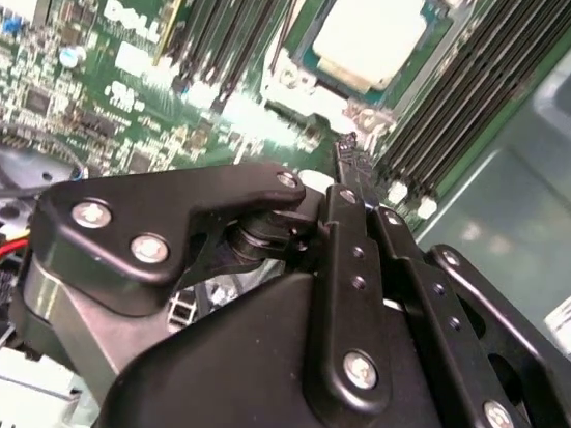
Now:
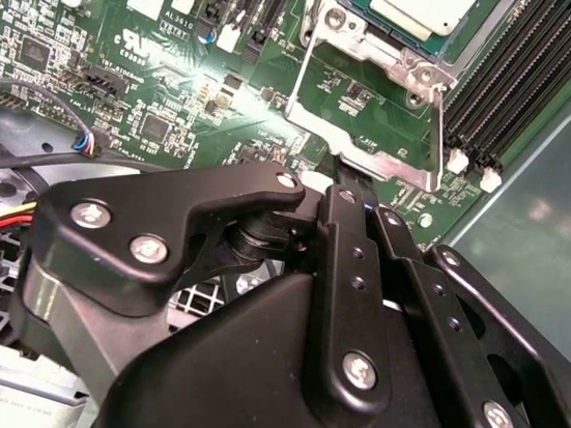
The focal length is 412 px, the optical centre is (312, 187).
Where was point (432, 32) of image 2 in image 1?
[371, 87]
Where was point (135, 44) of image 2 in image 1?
[122, 95]
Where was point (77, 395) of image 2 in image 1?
[72, 391]
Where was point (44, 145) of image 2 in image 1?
[44, 175]
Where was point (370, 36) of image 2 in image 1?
[320, 89]
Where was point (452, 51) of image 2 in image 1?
[390, 100]
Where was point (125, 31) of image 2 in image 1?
[114, 83]
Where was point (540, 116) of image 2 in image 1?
[469, 153]
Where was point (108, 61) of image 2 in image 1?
[99, 108]
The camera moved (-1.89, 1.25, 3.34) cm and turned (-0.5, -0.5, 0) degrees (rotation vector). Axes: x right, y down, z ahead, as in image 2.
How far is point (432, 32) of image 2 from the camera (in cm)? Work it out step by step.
Same point in image 1: (371, 87)
Lens distortion: small
Without the rotation = (371, 87) rotated by (0.5, 0.5, 0) degrees = (375, 83)
Parallax in x = 375 − 432 = -57 px
Pixels from centre = 375 − 312 = 63 px
Depth = (focal length × move right − pixels from centre × move ahead) / parallax = (412 × (-1.89) − 63 × 3.34) / (-57) = (-778.68 − 210.42) / (-57) = -989.1 / (-57) = 17.4 cm
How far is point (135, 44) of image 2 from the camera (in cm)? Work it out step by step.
Same point in image 1: (122, 95)
Lens distortion: small
Without the rotation = (122, 95) rotated by (0.5, 0.5, 0) degrees = (126, 92)
Parallax in y = 92 − 44 = 48 px
Pixels from centre = 92 − 187 = -95 px
Depth = (focal length × move down − pixels from centre × move ahead) / parallax = (412 × 1.25 − (-95) × 3.34) / 48 = (515 − (-317.3)) / 48 = 832.3 / 48 = 17.3 cm
